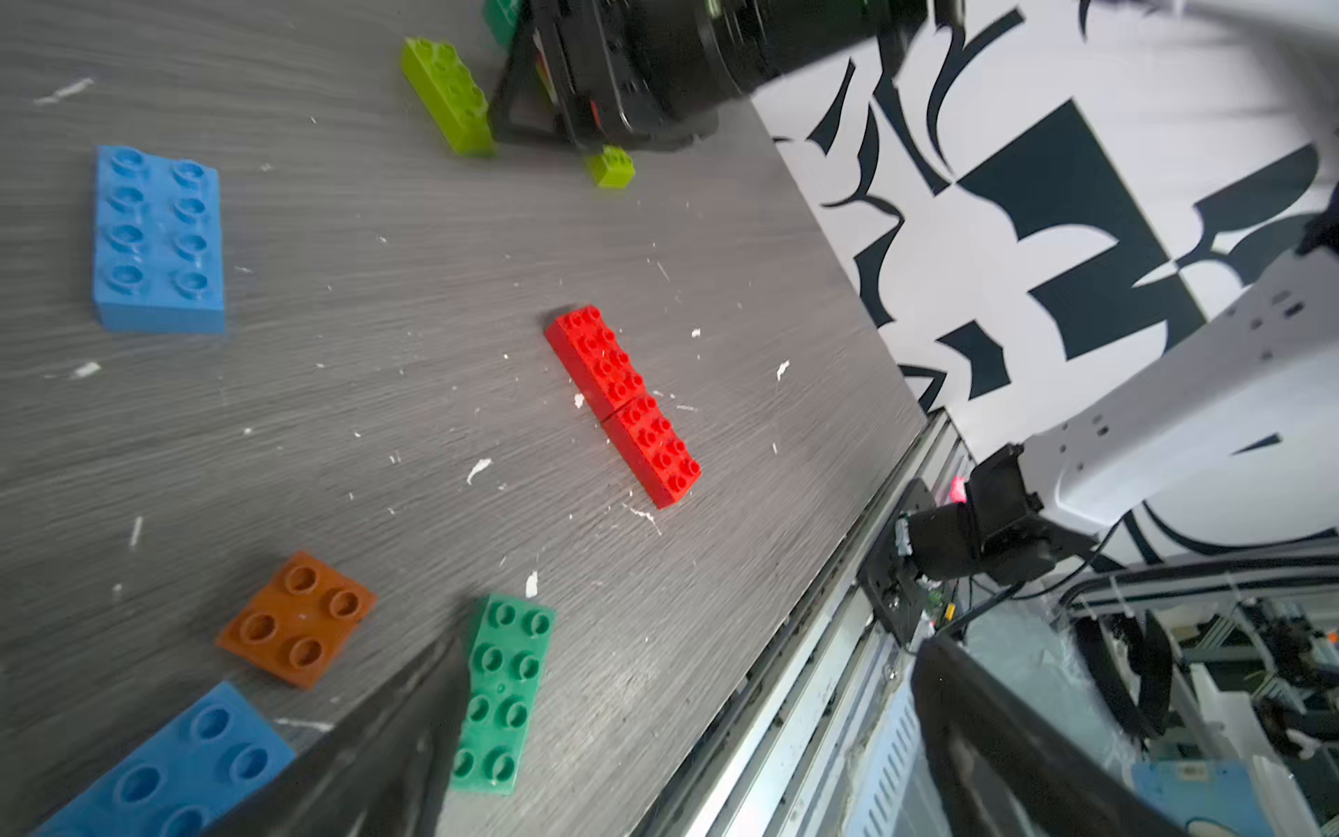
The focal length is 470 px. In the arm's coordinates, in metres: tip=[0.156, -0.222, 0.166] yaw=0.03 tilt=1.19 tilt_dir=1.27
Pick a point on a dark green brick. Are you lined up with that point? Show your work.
Dark green brick: pixel (503, 696)
Spot straight below the gripper: (447, 707)
Offset right in the image: about 0.016 m
Offset up in the image: about 0.004 m
Image right, in the arm's axes = (cos(yaw), sin(yaw)) = (cos(0.03), sin(0.03)) = (1.000, 0.030)
Image up, in the arm's axes = (-sin(yaw), cos(yaw)) = (-0.030, 1.000)
Move = offset right * image right + offset up * image up = 0.016 * (1.000, 0.030) + 0.004 * (-0.030, 1.000) = (0.016, 0.004) m
Target = tip + move = (0.156, -0.222) + (0.016, 0.004) = (0.172, -0.218) m
Length of the move = sqrt(0.016^2 + 0.004^2) = 0.016 m
Lined up (within 0.02 m)? 0.016 < 0.02, so yes
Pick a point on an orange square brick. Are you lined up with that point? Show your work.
Orange square brick: pixel (297, 619)
Spot straight below the gripper: (447, 707)
Offset right in the image: about -0.060 m
Offset up in the image: about 0.021 m
Image right, in the arm's axes = (cos(yaw), sin(yaw)) = (cos(0.03), sin(0.03)) = (1.000, 0.030)
Image up, in the arm's axes = (-sin(yaw), cos(yaw)) = (-0.030, 1.000)
Move = offset right * image right + offset up * image up = -0.060 * (1.000, 0.030) + 0.021 * (-0.030, 1.000) = (-0.061, 0.019) m
Target = tip + move = (0.156, -0.222) + (-0.061, 0.019) = (0.095, -0.203) m
Length of the move = sqrt((-0.061)^2 + 0.019^2) = 0.064 m
Lined up (within 0.02 m)? 0.064 >= 0.02, so no
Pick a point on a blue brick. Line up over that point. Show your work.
Blue brick: pixel (173, 768)
Spot straight below the gripper: (447, 707)
Offset right in the image: about -0.075 m
Offset up in the image: about -0.017 m
Image right, in the arm's axes = (cos(yaw), sin(yaw)) = (cos(0.03), sin(0.03)) = (1.000, 0.030)
Image up, in the arm's axes = (-sin(yaw), cos(yaw)) = (-0.030, 1.000)
Move = offset right * image right + offset up * image up = -0.075 * (1.000, 0.030) + (-0.017) * (-0.030, 1.000) = (-0.074, -0.019) m
Target = tip + move = (0.156, -0.222) + (-0.074, -0.019) = (0.082, -0.241) m
Length of the move = sqrt((-0.074)^2 + (-0.019)^2) = 0.076 m
Lined up before the move (within 0.02 m)? 0.076 >= 0.02, so no
